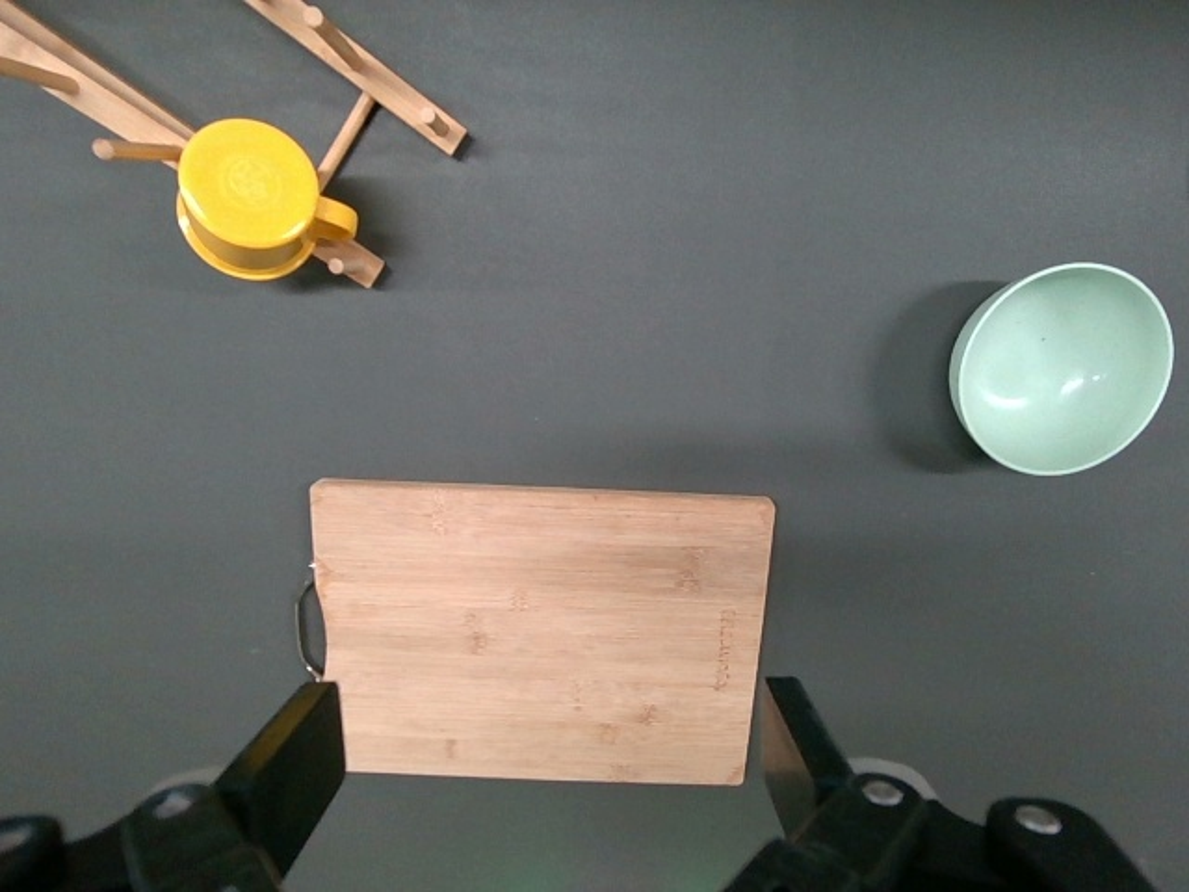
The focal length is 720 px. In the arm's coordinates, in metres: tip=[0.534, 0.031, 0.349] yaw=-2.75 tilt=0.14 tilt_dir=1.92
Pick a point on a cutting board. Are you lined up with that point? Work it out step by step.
Cutting board: pixel (522, 632)
Where the gripper would land: (588, 428)
Error right in the picture ≈ -0.052 m
Error up in the picture ≈ -0.153 m
Picture right, in the arm's axes = (cos(yaw), sin(yaw)) = (cos(-2.75), sin(-2.75)) = (-0.924, -0.382)
Picture up, in the arm's axes = (-sin(yaw), cos(yaw)) = (0.382, -0.924)
Move = error right × picture right + error up × picture up = -0.052 × (-0.924, -0.382) + (-0.153) × (0.382, -0.924) = (-0.010, 0.161) m
Target = tip + move = (0.534, 0.031) + (-0.010, 0.161) = (0.524, 0.192) m
Distance to move = √((-0.010)² + 0.161²) = 0.161 m
Lined up (within 0.02 m)? 0.161 ≥ 0.02, so no
